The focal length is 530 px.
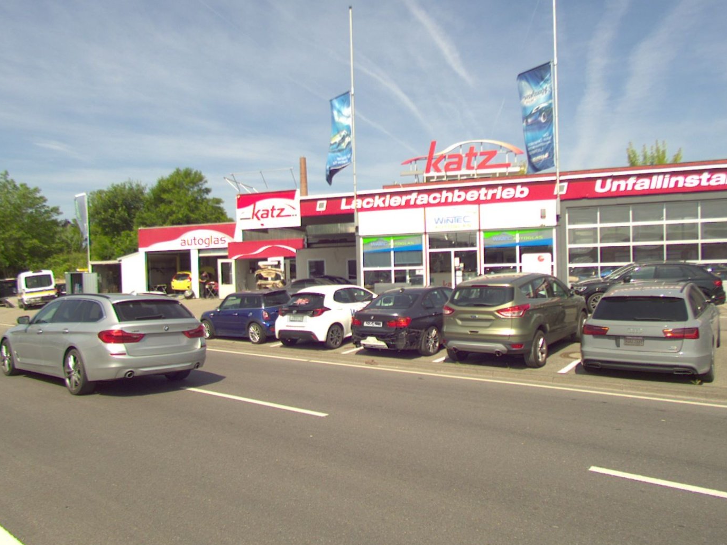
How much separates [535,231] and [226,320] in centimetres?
1531

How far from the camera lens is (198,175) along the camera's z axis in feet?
152

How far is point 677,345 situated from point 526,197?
41.2 feet

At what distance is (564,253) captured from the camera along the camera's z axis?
1951cm

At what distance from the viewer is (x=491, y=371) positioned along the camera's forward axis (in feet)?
29.6

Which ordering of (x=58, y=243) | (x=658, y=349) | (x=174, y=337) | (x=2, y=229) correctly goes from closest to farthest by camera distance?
(x=174, y=337) < (x=658, y=349) < (x=2, y=229) < (x=58, y=243)

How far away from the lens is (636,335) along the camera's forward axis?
809 cm

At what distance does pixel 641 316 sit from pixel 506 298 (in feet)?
7.32

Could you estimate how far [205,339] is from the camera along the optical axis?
6.75 metres

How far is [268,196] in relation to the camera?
22514 mm

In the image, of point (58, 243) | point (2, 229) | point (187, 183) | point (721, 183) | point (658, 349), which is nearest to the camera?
point (658, 349)

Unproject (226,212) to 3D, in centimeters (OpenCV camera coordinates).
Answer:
(-1331, -567, 5036)

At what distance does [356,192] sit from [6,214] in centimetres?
4382

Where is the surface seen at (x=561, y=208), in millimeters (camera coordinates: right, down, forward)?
(7121, -2248, 19482)

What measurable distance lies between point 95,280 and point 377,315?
106ft

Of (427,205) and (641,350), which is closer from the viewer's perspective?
(641,350)

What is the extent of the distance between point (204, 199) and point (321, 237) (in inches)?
824

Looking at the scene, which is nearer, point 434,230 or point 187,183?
point 434,230

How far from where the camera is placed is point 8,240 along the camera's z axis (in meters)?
51.8

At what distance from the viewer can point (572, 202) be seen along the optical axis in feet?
63.8

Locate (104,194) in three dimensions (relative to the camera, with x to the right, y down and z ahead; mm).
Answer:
(-23638, -6876, 47083)

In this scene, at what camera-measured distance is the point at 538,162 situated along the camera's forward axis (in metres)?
20.3

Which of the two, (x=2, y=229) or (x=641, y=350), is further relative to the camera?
(x=2, y=229)
